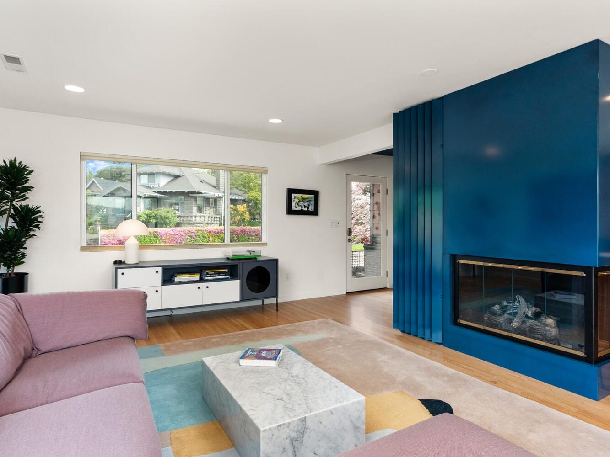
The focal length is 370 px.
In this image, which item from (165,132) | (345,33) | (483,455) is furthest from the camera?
(165,132)

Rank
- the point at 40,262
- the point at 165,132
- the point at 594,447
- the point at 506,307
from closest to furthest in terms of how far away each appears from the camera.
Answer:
the point at 594,447 → the point at 506,307 → the point at 40,262 → the point at 165,132

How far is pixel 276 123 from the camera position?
4.48 metres

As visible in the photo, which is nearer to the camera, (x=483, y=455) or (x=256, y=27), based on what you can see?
(x=483, y=455)

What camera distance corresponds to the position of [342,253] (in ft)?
20.2

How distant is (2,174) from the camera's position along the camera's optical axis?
3.54m

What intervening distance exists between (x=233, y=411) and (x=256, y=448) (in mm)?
306

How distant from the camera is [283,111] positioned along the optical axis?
404 centimetres

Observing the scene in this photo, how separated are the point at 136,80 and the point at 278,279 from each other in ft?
9.57

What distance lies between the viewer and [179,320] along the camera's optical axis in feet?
14.8

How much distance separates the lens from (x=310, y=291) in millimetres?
5809

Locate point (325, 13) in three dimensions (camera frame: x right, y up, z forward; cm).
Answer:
(12, 125, 215)

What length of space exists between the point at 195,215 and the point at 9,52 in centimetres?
268

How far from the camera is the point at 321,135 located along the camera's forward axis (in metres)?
5.12

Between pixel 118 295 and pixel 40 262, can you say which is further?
pixel 40 262

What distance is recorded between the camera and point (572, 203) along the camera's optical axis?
8.44 ft

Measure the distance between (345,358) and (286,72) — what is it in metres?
2.45

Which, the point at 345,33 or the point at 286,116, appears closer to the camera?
the point at 345,33

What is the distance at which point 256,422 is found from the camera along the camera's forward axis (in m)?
1.61

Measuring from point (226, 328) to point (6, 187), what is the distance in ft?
8.46

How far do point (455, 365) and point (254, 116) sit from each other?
3225 millimetres

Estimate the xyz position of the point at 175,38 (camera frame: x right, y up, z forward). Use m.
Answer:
(-0.85, 1.26, 2.44)

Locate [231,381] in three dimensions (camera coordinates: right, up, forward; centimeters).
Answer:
(-40, -84, 202)
